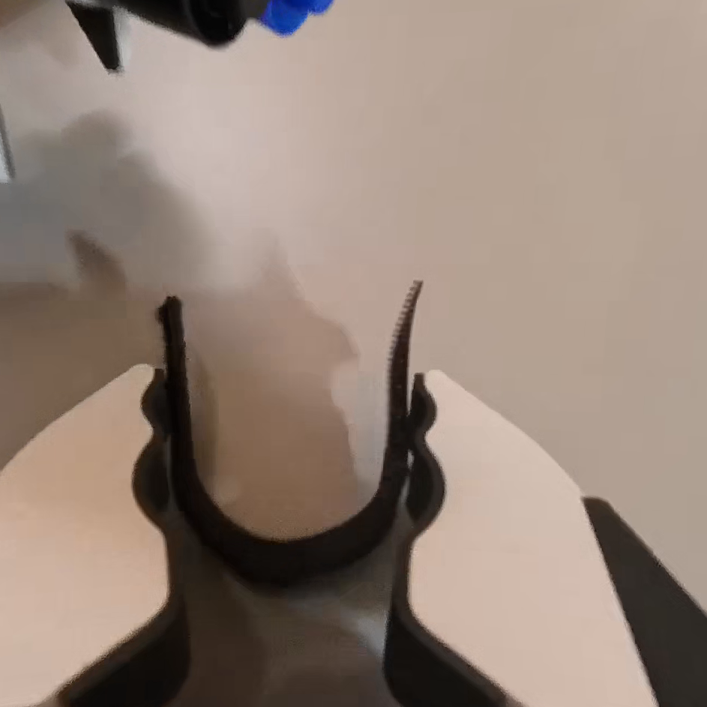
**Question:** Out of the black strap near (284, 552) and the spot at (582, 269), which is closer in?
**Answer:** the black strap near (284, 552)

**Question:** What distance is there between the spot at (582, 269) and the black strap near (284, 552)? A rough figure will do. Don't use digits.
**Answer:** one hundred seventeen millimetres

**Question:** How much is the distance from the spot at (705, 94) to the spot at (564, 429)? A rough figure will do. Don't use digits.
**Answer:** one hundred twenty-three millimetres

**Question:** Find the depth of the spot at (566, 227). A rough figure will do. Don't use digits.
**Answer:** one hundred ninety-one millimetres

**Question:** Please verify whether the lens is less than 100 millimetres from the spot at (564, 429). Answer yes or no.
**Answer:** no

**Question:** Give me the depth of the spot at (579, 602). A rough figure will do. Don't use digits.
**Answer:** seventy-seven millimetres

